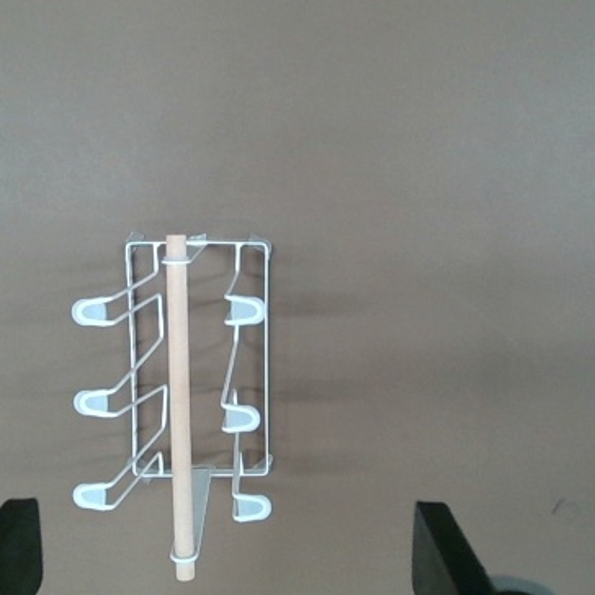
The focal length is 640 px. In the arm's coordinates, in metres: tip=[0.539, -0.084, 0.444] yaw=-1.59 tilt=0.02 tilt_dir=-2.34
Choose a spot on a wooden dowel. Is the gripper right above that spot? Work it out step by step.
Wooden dowel: at (175, 242)
Where the gripper would land: (250, 318)
Error right in the picture ≈ -0.045 m
Error up in the picture ≈ 0.074 m
Picture right, in the arm's axes = (cos(yaw), sin(yaw)) = (cos(-1.59), sin(-1.59)) = (-0.019, -1.000)
Picture up, in the arm's axes = (-sin(yaw), cos(yaw)) = (1.000, -0.019)
Move = error right × picture right + error up × picture up = -0.045 × (-0.019, -1.000) + 0.074 × (1.000, -0.019) = (0.075, 0.044) m
Goal = tip + move = (0.539, -0.084) + (0.075, 0.044) = (0.614, -0.040) m
Length of the move = √(0.075² + 0.044²) = 0.087 m
Lined up (within 0.02 m)? 0.087 ≥ 0.02, so no
